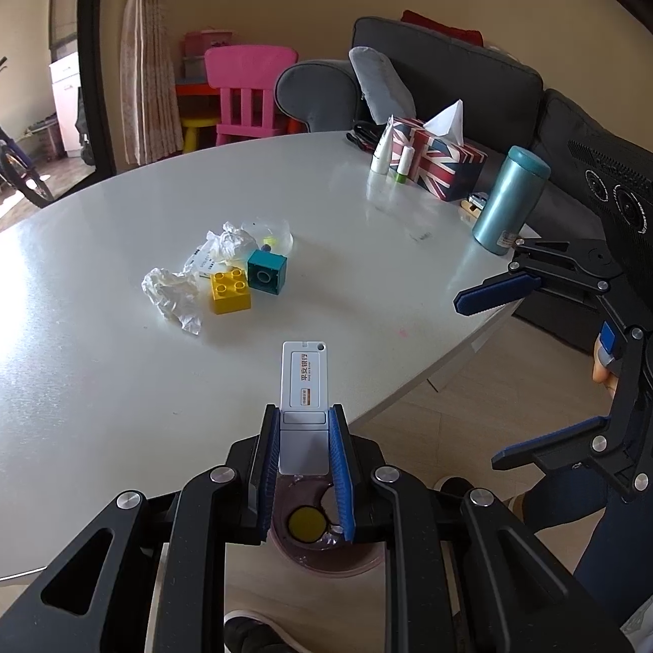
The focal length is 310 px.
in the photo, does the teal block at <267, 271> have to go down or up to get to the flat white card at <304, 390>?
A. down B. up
A
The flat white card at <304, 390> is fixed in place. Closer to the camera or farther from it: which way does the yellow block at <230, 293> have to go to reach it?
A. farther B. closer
B
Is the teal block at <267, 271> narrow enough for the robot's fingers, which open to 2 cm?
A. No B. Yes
A
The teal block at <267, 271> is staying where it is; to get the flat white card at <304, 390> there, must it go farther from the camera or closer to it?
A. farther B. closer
A
